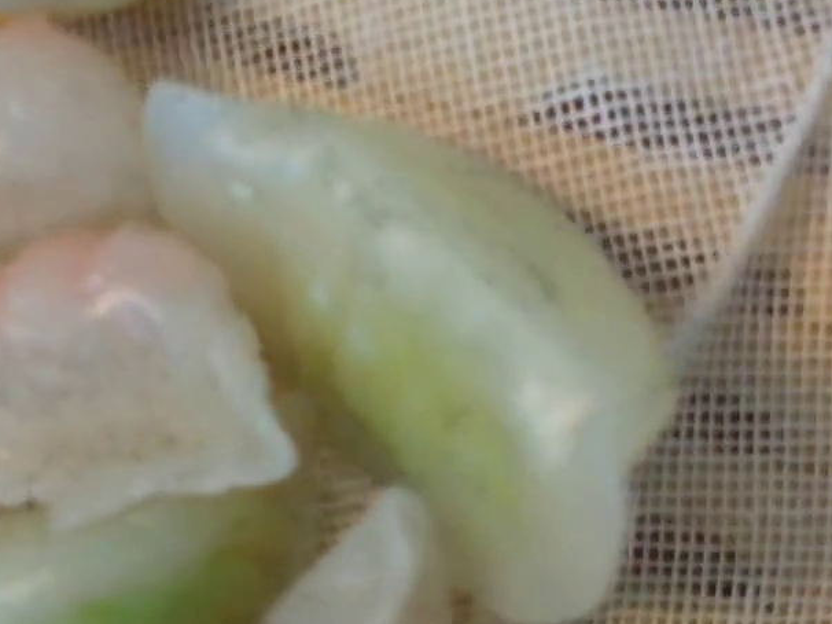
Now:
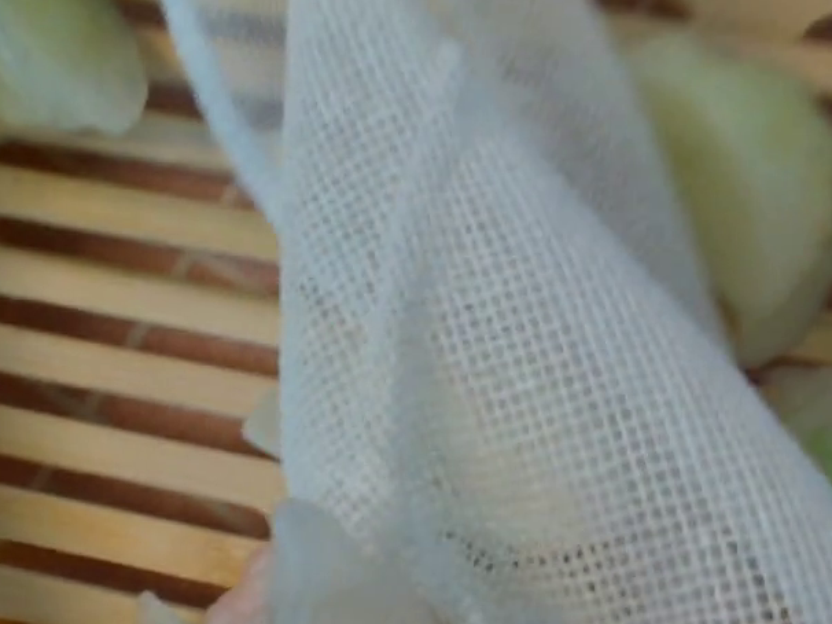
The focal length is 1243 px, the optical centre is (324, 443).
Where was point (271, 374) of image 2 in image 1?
out of view
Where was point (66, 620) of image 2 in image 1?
out of view
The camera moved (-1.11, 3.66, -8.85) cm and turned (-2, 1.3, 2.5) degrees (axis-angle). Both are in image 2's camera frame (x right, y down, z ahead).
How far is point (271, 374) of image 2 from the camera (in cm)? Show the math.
Match in image 1: out of view, so can't triangulate
Depth ≈ 21.3 cm
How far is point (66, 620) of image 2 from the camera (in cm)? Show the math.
Match in image 1: out of view, so can't triangulate
Depth ≈ 21.6 cm
